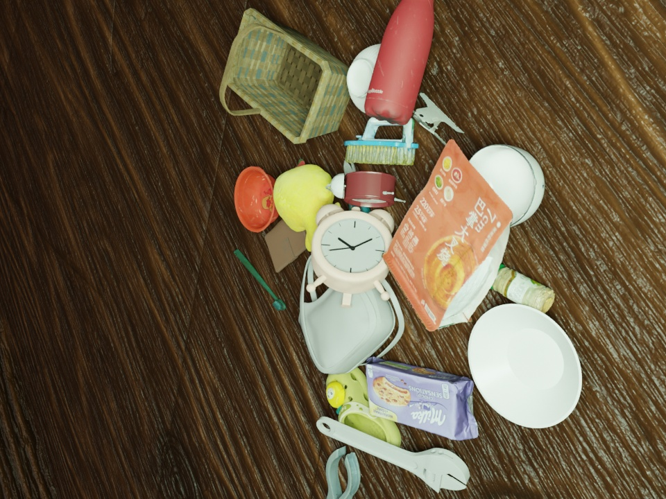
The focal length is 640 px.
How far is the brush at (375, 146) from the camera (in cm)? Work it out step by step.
Opposite edges: (344, 143), (418, 145)
Actual size across the line of sight ~ 12.0 cm
Size in pixels = sqrt((418 - 344)**2 + (145 - 143)**2) = 74 px
Depth = focal length * actual size / size in pixels = 640 * 12.0 / 74 = 103.8 cm
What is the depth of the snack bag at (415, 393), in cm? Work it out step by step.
Opposite edges: (367, 387), (472, 411)
Actual size across the line of sight ~ 17.4 cm
Size in pixels = sqrt((472 - 367)**2 + (411 - 387)**2) = 108 px
Depth = focal length * actual size / size in pixels = 640 * 17.4 / 108 = 103.1 cm
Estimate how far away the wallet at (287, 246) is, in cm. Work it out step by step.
Opposite edges: (272, 262), (305, 233)
Actual size across the line of sight ~ 8.6 cm
Size in pixels = sqrt((305 - 272)**2 + (262 - 233)**2) = 44 px
Depth = focal length * actual size / size in pixels = 640 * 8.6 / 44 = 125.1 cm
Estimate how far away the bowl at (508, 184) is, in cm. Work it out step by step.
Opposite edges: (485, 146), (530, 216)
Actual size across the line of sight ~ 11.3 cm
Size in pixels = sqrt((530 - 485)**2 + (216 - 146)**2) = 83 px
Depth = focal length * actual size / size in pixels = 640 * 11.3 / 83 = 87.1 cm
